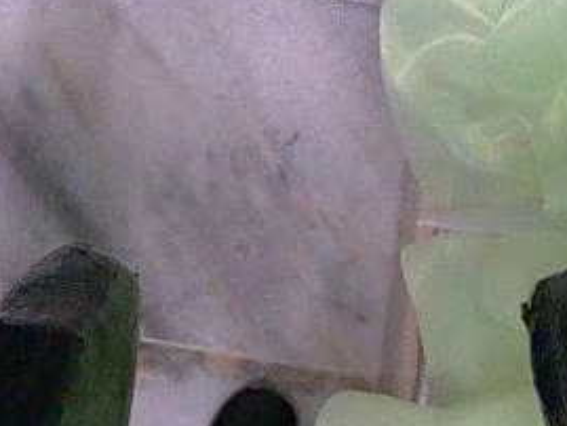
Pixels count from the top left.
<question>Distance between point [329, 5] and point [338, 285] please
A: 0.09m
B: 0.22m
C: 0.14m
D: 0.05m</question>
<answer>B</answer>
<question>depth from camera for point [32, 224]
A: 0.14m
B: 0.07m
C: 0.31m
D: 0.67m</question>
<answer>D</answer>
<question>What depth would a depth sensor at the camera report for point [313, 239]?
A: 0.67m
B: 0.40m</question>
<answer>A</answer>
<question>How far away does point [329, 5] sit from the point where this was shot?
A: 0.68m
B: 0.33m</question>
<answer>A</answer>
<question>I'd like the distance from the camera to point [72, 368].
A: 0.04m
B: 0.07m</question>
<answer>B</answer>
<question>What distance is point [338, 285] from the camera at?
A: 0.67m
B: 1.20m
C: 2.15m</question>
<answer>A</answer>
